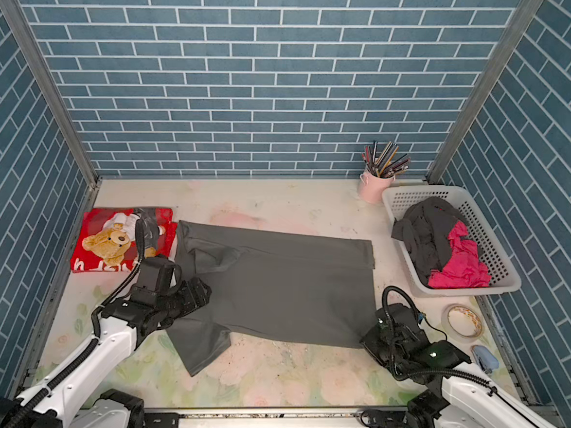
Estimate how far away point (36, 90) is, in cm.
95.9
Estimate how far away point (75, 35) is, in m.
0.898
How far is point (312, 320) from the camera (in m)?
0.910
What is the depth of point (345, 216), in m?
1.146
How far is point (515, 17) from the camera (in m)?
0.857
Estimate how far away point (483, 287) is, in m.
0.895
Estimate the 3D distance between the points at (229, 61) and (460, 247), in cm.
79.5
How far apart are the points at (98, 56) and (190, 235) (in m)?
0.537
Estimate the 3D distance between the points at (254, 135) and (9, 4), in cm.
69.0
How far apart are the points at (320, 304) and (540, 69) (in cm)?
75.4
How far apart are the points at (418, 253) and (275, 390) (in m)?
0.497
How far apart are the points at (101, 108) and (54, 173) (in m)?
0.235
